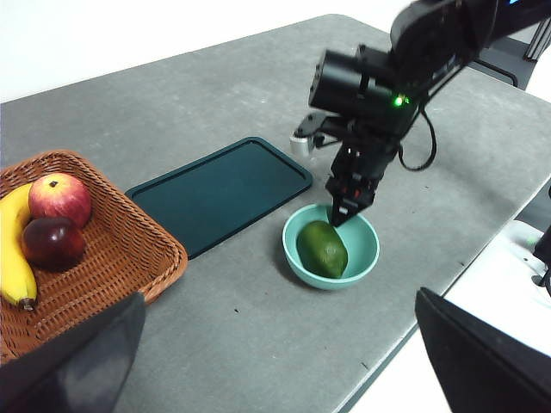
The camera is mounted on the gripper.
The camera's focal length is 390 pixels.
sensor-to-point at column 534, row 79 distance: 1.27 meters
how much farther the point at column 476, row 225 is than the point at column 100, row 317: 0.50 meters
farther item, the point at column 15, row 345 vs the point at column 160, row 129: the point at column 160, row 129
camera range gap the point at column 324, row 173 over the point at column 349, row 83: 0.29 meters
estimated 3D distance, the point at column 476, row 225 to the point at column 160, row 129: 0.56 meters
